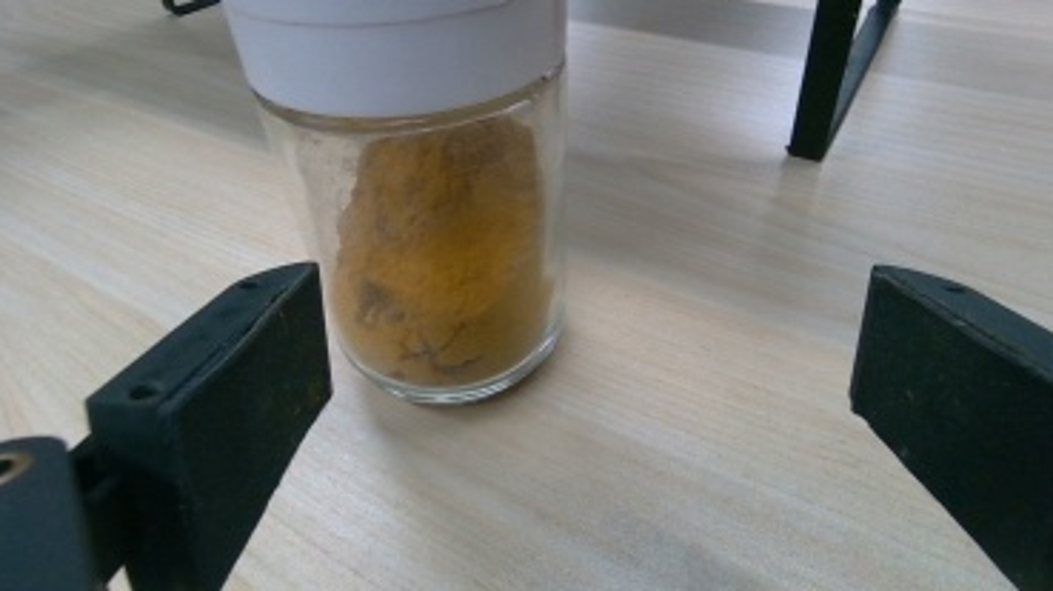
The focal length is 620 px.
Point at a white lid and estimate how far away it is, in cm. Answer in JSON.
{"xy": [398, 15], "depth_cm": 8.6}
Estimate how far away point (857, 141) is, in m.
0.227
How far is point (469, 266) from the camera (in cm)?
11.7
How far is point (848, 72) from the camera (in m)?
0.258
